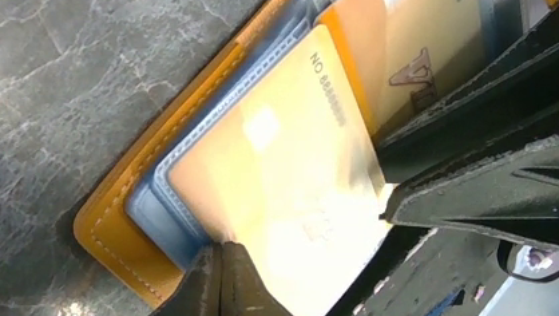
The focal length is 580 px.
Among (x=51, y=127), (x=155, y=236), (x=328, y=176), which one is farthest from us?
(x=328, y=176)

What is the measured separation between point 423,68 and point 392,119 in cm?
1.8

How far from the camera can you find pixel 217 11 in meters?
0.132

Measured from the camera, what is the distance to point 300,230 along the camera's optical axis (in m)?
0.164

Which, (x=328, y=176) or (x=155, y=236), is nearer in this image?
(x=155, y=236)

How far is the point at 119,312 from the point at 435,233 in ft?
0.579

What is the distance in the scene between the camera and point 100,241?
12.3cm

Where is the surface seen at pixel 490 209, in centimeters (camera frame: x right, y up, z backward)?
(6.2, -1.6, -17.8)

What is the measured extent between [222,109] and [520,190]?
3.78 inches

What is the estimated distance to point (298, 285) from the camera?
172 millimetres

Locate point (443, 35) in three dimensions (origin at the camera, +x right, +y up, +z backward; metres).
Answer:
(0.049, 0.037, -0.181)

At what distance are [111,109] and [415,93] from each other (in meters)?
0.101

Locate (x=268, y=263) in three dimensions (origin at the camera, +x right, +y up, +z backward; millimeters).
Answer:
(-3, -29, -159)

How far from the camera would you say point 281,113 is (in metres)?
0.144

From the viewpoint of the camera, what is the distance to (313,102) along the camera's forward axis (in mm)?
151

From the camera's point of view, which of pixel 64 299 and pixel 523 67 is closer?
pixel 64 299

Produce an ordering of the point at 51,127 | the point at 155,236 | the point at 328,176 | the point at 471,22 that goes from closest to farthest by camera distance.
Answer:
1. the point at 51,127
2. the point at 155,236
3. the point at 328,176
4. the point at 471,22

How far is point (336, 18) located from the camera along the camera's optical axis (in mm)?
148

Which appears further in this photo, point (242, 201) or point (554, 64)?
point (554, 64)

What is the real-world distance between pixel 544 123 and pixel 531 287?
33.9 cm

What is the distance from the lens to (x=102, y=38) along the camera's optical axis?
0.111 meters

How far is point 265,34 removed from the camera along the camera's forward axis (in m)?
0.139

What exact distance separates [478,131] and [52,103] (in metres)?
0.124
